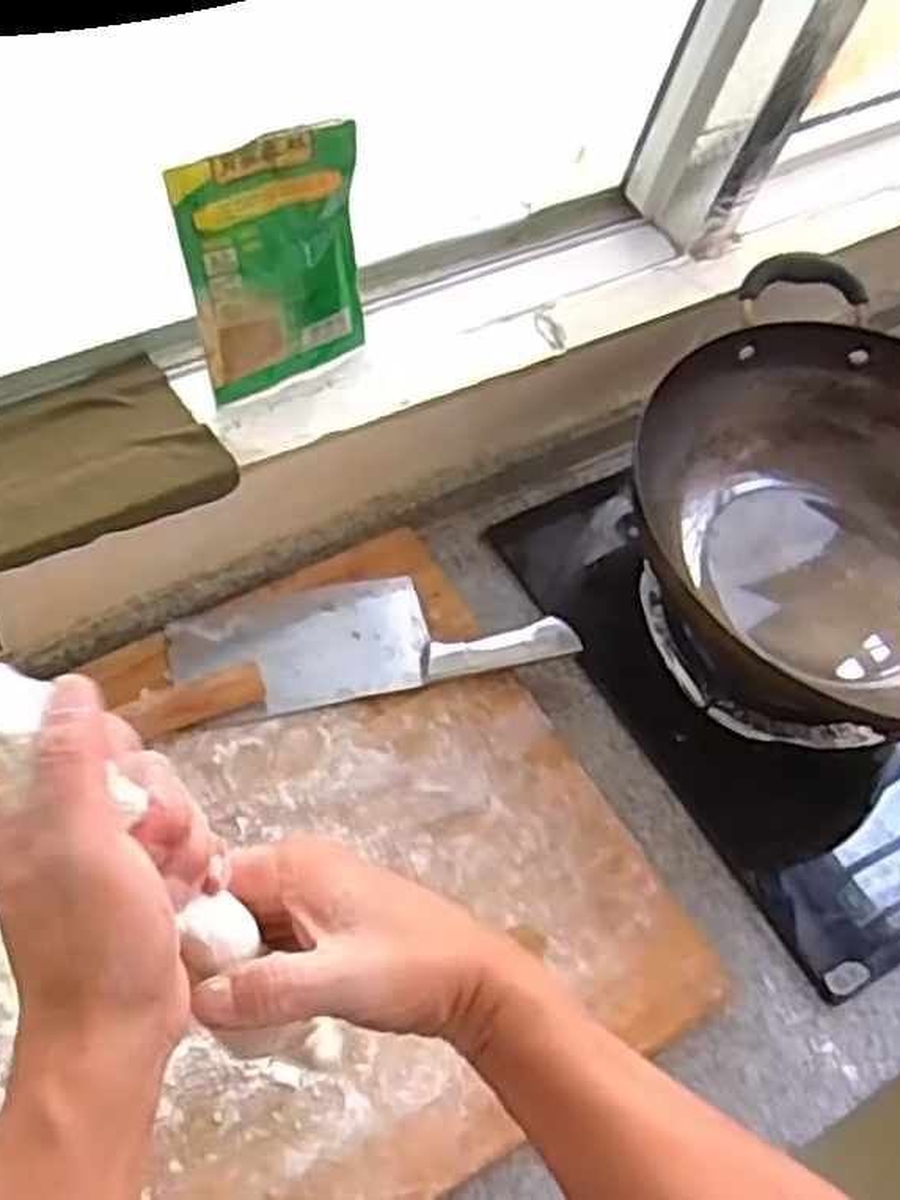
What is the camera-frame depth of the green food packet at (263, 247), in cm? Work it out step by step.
Opposite edges: (260, 136), (312, 372)
True size across the view ~ 15.2 cm
Size in pixels = sqrt((312 - 260)**2 + (372 - 136)**2) = 242 px
Focal length ~ 1050 px
Depth = focal length * true size / size in pixels = 1050 * 15.2 / 242 = 66.0 cm
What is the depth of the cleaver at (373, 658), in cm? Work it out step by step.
Opposite edges: (172, 682), (551, 618)
True size across the view ~ 27.1 cm
Size in pixels = sqrt((551 - 172)**2 + (682 - 618)**2) = 384 px
Depth = focal length * true size / size in pixels = 1050 * 27.1 / 384 = 74.1 cm
